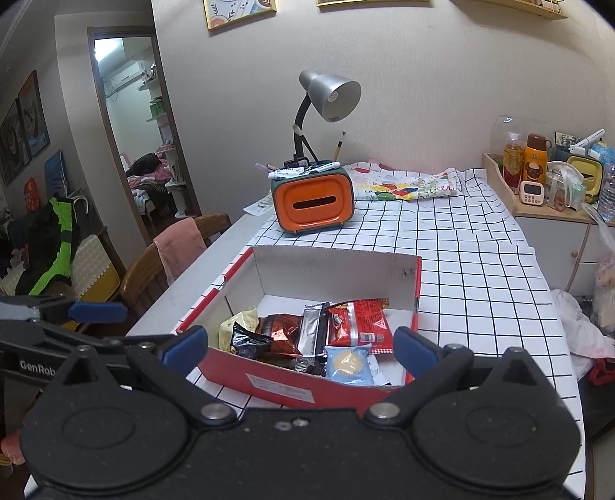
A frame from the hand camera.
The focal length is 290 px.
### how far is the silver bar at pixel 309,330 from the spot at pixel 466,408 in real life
Straight line: 37.5 cm.

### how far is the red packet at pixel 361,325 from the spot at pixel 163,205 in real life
Straight line: 355.1 cm.

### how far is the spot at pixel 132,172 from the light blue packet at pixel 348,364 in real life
Straight line: 401.3 cm.

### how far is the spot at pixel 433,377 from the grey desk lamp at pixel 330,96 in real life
Straight line: 72.1 cm.

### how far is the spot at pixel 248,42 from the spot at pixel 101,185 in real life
Straight line: 154.3 cm.

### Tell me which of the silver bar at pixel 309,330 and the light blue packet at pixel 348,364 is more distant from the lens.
the silver bar

